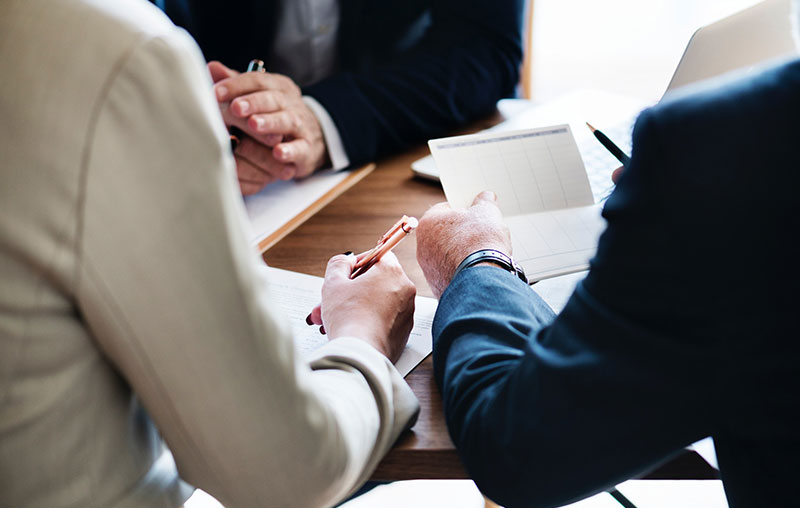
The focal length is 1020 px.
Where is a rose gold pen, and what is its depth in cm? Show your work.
Position in the image: (379, 250)
Endpoints: (308, 324), (412, 217)
Apparent size = √((412 − 308)² + (324 − 217)²) = 149 px
Real size ≈ 13.9 cm
Distance from the camera = focal length × real size ÷ apparent size = 1020 × 13.9 ÷ 149 = 95.2 cm
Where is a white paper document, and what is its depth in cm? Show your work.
Position in the image: (528, 192)
Endpoints: (458, 136), (594, 250)
Apparent size = √((594 − 458)² + (250 − 136)²) = 177 px
Real size ≈ 18.6 cm
Distance from the camera = focal length × real size ÷ apparent size = 1020 × 18.6 ÷ 177 = 107.2 cm
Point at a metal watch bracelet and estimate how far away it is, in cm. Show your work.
Position in the image: (492, 259)
Endpoints: (464, 258), (521, 267)
Apparent size = √((521 − 464)² + (267 − 258)²) = 58 px
Real size ≈ 5.1 cm
Distance from the camera = focal length × real size ÷ apparent size = 1020 × 5.1 ÷ 58 = 89.7 cm
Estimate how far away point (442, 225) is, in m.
0.969
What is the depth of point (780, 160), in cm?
66.7
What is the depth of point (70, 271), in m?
0.666
